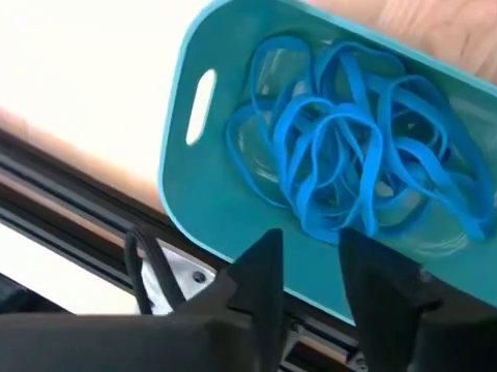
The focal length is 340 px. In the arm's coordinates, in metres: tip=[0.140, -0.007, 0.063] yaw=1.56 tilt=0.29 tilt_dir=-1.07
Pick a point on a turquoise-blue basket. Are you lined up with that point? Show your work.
Turquoise-blue basket: pixel (359, 177)
Spot straight below the gripper: (327, 185)
Gap right in the image: about 0.013 m
Gap up in the image: about 0.003 m
Image right, in the arm's axes = (cos(yaw), sin(yaw)) = (cos(1.56), sin(1.56)) = (0.011, 1.000)
Image up, in the arm's axes = (-sin(yaw), cos(yaw)) = (-1.000, 0.011)
Move = gap right * image right + gap up * image up = 0.013 * (0.011, 1.000) + 0.003 * (-1.000, 0.011) = (-0.003, 0.013) m
New position = tip + move = (0.140, -0.007) + (-0.003, 0.013) = (0.137, 0.006) m
Length of the move = sqrt((-0.003)^2 + 0.013^2) = 0.013 m
Lined up (within 0.02 m)? 0.013 < 0.02, so yes
